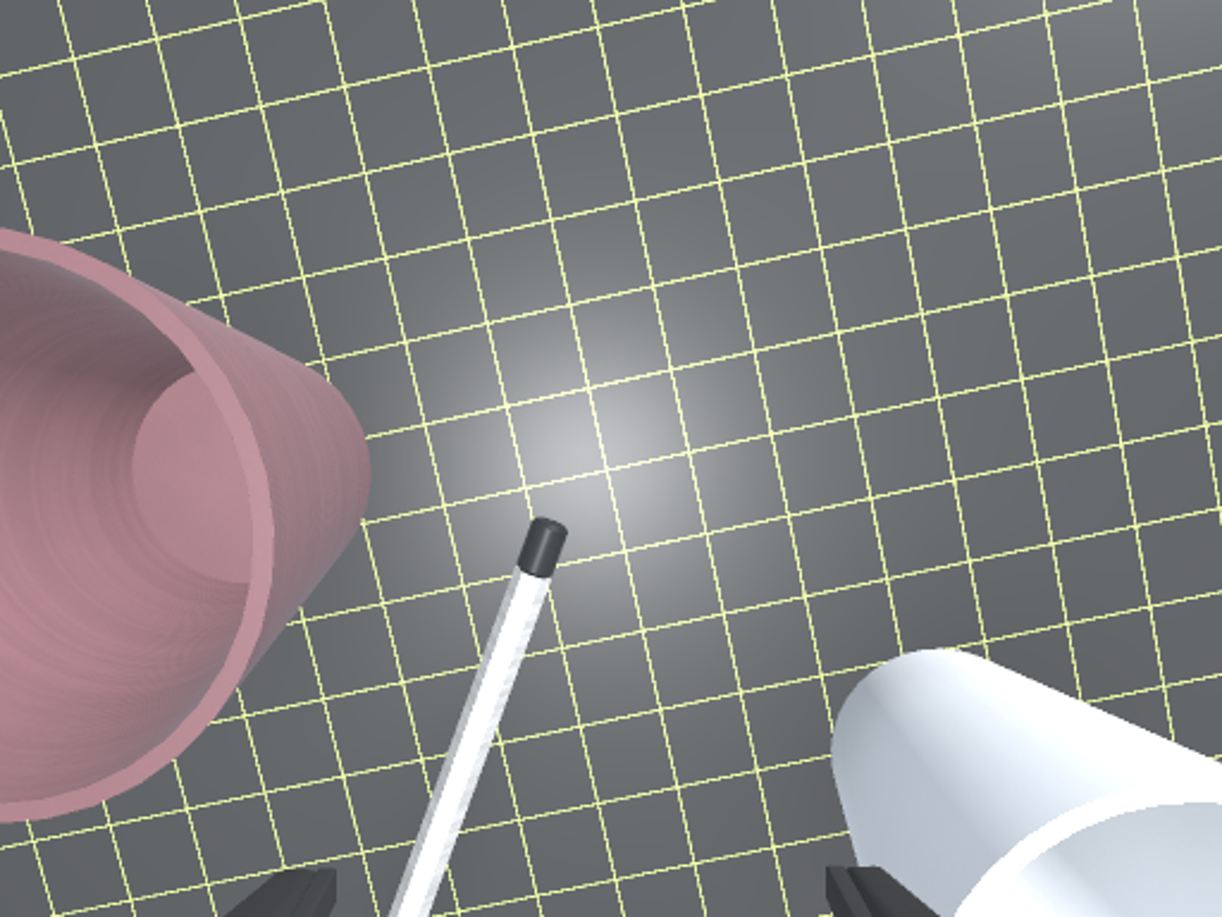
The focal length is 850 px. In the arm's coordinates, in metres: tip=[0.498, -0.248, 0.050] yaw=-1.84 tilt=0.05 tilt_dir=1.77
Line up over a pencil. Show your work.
Pencil: at (480, 717)
Where the gripper would land: (602, 644)
Error right in the image ≈ -0.030 m
Error up in the image ≈ -0.016 m
Image right, in the arm's axes = (cos(yaw), sin(yaw)) = (cos(-1.84), sin(-1.84)) = (-0.266, -0.964)
Image up, in the arm's axes = (-sin(yaw), cos(yaw)) = (0.964, -0.266)
Move = error right · image right + error up · image up = -0.030 · (-0.266, -0.964) + (-0.016) · (0.964, -0.266) = (-0.007, 0.033) m
New position = tip + move = (0.498, -0.248) + (-0.007, 0.033) = (0.491, -0.215) m
Distance to move = √((-0.007)² + 0.033²) = 0.034 m
Lined up before moving (within 0.02 m)? 0.034 ≥ 0.02, so no
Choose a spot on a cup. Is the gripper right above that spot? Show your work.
Cup: at (1017, 784)
Where the gripper would land: (602, 644)
Error right in the image ≈ 0.066 m
Error up in the image ≈ 0.004 m
Image right, in the arm's axes = (cos(yaw), sin(yaw)) = (cos(-1.84), sin(-1.84)) = (-0.266, -0.964)
Image up, in the arm's axes = (-sin(yaw), cos(yaw)) = (0.964, -0.266)
Move = error right · image right + error up · image up = 0.066 · (-0.266, -0.964) + 0.004 · (0.964, -0.266) = (-0.014, -0.065) m
New position = tip + move = (0.498, -0.248) + (-0.014, -0.065) = (0.484, -0.313) m
Distance to move = √((-0.014)² + (-0.065)²) = 0.066 m
Lined up (within 0.02 m)? 0.066 ≥ 0.02, so no
